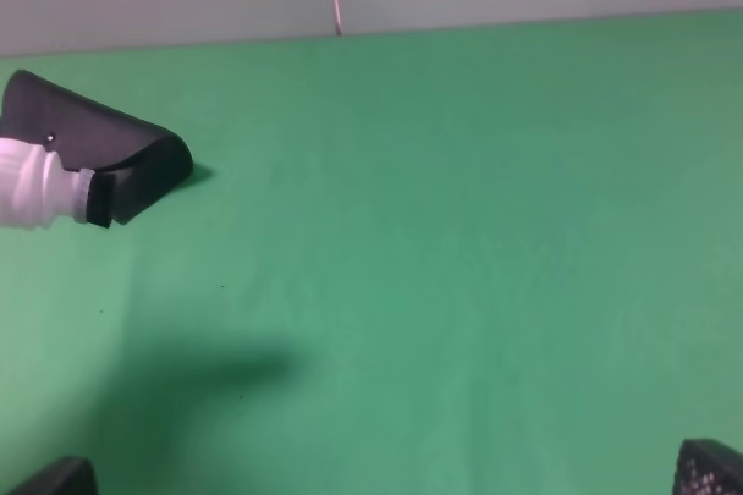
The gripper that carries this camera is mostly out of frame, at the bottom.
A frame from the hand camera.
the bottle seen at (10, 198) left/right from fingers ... 15.5 cm to the left
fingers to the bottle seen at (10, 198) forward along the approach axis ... 22.6 cm
